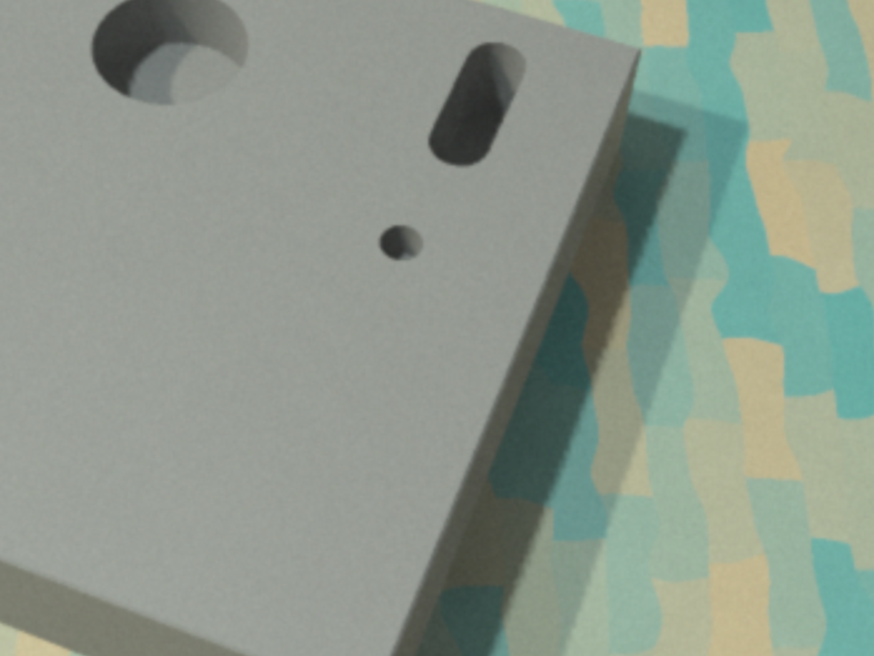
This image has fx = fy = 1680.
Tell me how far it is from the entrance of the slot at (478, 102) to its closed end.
around 2 cm
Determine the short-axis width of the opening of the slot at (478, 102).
around 1 cm
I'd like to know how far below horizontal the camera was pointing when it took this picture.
around 56 degrees
